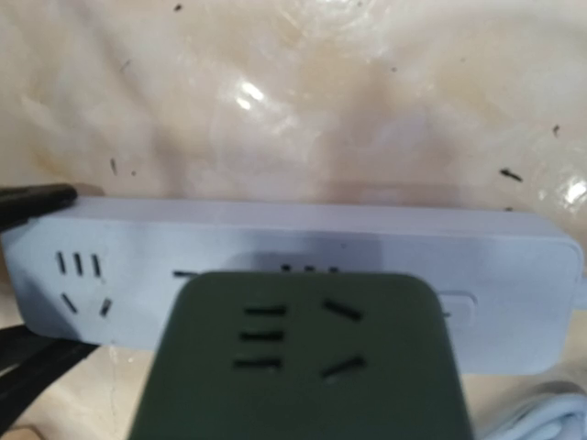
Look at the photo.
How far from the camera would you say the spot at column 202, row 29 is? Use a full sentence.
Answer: The spot at column 202, row 29 appears at a camera distance of 0.136 meters.
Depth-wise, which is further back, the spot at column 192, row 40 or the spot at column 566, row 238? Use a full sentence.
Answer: Comparing the spot at column 566, row 238 and the spot at column 192, row 40, the more distant object is the spot at column 192, row 40.
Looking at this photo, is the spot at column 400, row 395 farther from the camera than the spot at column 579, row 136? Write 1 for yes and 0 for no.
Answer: 0
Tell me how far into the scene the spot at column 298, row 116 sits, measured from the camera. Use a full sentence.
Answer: Seen from the camera, the spot at column 298, row 116 lies at a depth of 0.140 meters.
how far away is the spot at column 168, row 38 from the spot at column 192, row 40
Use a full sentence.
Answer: The straight-line distance between the spot at column 192, row 40 and the spot at column 168, row 38 is 0.008 meters.
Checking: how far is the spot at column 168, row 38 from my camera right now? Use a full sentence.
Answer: The distance between the lens and the spot at column 168, row 38 is 0.138 meters.
